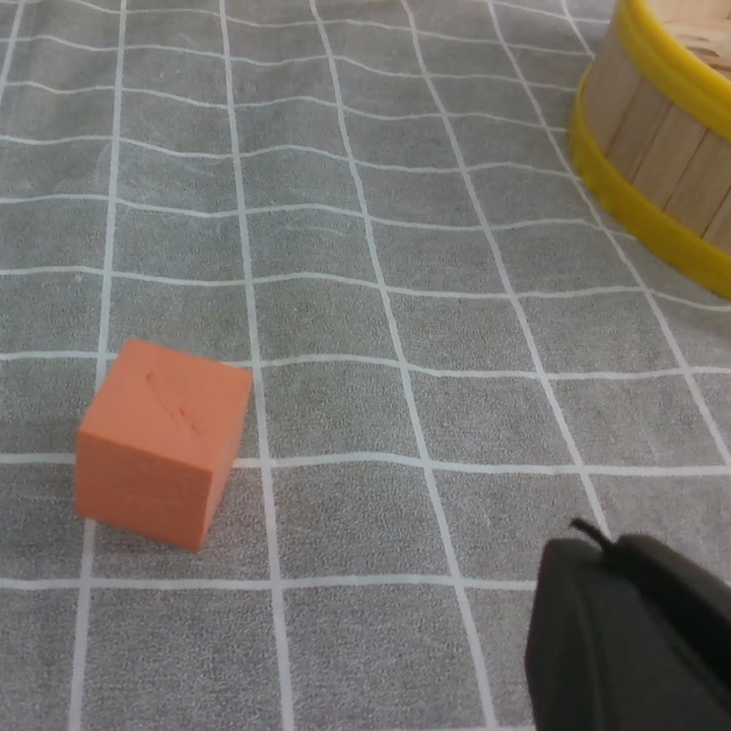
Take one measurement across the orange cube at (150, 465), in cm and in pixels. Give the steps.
True span ≈ 4.7 cm
Endpoints: (131, 531), (183, 353)
Span in pixels = √((183 - 131)² + (531 - 353)²) = 185 px
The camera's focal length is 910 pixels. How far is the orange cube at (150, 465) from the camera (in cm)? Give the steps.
Distance = focal length · true span / span in pixels = 910 · 4.7 / 185 = 23.1 cm
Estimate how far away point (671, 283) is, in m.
0.34
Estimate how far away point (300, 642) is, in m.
0.22
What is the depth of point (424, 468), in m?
0.27
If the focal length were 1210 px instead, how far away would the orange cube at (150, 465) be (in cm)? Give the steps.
Distance = focal length · true span / span in pixels = 1210 · 4.7 / 185 = 30.7 cm
